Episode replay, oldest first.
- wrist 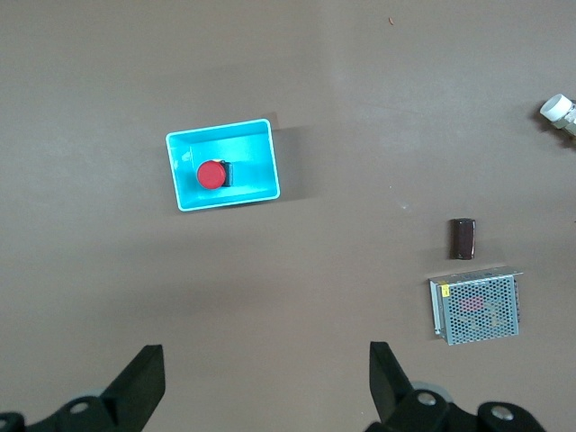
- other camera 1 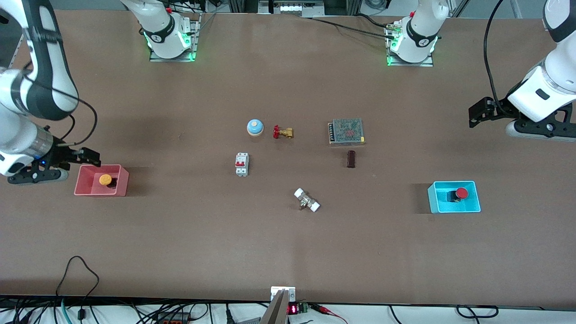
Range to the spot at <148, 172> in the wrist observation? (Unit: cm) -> From the lens, the spot at <148, 172> in the wrist observation is about 55.6 centimetres away.
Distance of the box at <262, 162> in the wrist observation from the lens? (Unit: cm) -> In camera coordinates, the box at <262, 162> in the wrist observation has a depth of 54.8 centimetres.
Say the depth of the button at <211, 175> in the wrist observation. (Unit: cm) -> Seen from the camera, the button at <211, 175> in the wrist observation lies at a depth of 47.4 centimetres.
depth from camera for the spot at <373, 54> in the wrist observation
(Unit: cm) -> The distance between the camera and the spot at <373, 54> in the wrist observation comes out to 52.2 centimetres.
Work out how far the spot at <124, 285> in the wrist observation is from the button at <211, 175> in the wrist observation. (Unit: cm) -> A straight line from the spot at <124, 285> in the wrist observation to the button at <211, 175> in the wrist observation would be 26.6 centimetres long.
